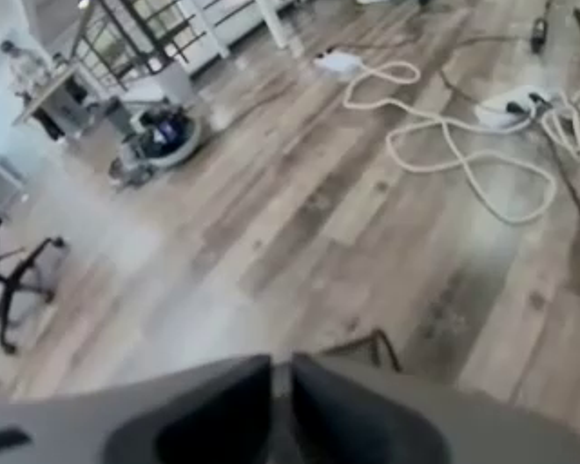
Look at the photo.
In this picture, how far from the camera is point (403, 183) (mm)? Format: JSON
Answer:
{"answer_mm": 635}
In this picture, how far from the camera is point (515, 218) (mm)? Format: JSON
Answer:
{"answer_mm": 472}
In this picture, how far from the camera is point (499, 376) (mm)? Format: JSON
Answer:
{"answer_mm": 354}
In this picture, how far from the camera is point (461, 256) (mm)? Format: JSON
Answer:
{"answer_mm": 488}
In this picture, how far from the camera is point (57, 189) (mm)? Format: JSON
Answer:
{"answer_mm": 2075}
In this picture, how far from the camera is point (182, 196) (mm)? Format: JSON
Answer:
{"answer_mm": 1001}
